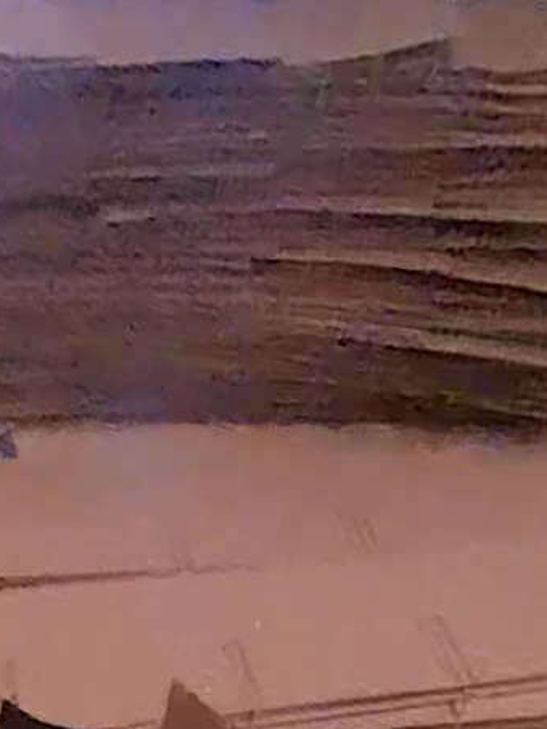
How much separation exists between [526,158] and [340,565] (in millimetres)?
322

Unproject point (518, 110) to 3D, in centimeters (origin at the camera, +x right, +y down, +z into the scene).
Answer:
(16.0, -16.5, 71.2)

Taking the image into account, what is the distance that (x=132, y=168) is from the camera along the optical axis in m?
0.649

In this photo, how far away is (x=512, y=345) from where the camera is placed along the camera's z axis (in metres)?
0.757

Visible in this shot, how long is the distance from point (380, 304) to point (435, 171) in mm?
98

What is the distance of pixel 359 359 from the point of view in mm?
764

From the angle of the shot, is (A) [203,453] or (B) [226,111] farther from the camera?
(A) [203,453]

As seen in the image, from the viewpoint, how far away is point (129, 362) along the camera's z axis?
706 millimetres

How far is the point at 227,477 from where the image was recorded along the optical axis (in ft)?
2.262

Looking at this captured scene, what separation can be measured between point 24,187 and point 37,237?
0.033 m

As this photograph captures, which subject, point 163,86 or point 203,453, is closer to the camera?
point 163,86

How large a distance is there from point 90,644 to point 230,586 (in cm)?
11.5

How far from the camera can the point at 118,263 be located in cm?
68.9

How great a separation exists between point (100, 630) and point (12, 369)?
199 mm

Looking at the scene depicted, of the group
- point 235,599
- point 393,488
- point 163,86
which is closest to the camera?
point 163,86

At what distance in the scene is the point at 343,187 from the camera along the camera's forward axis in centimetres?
70.7

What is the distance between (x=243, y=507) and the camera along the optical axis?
679 mm

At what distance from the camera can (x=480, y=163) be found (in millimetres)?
759

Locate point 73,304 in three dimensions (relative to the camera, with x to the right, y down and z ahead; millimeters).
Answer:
(-141, -42, 686)

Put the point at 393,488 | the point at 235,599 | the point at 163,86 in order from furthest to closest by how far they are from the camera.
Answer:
the point at 393,488
the point at 235,599
the point at 163,86

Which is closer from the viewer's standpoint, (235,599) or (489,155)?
(235,599)

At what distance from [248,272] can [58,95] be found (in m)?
0.177

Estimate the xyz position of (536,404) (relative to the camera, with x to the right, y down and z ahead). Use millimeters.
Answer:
(197, 33, 774)
